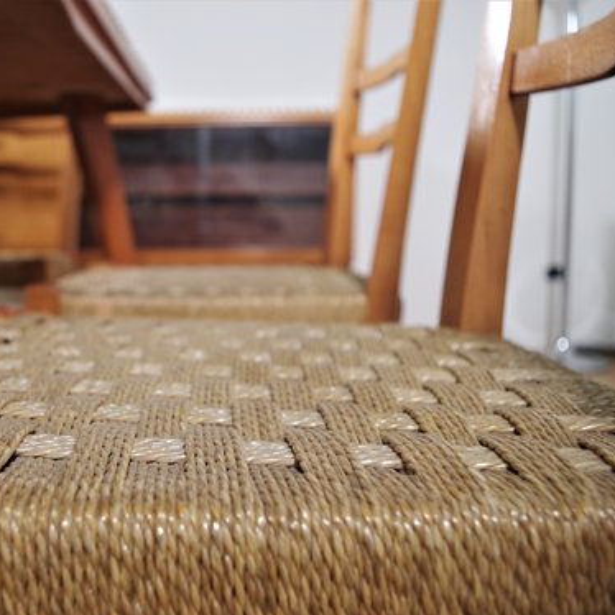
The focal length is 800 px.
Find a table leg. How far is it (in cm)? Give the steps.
Position in the image: (102, 176)
Edge pixels: (79, 97), (125, 263)
Span in pixels = √((125 − 79)² + (263 − 97)²) = 172 px
Real span ≈ 34.3 cm
Distance = focal length × real span / span in pixels = 800 × 34.3 / 172 = 159.5 cm
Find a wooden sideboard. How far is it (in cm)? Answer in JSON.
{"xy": [160, 178], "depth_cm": 219.6}
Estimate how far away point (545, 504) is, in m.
0.69
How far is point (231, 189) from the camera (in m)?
2.17
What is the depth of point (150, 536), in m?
0.69
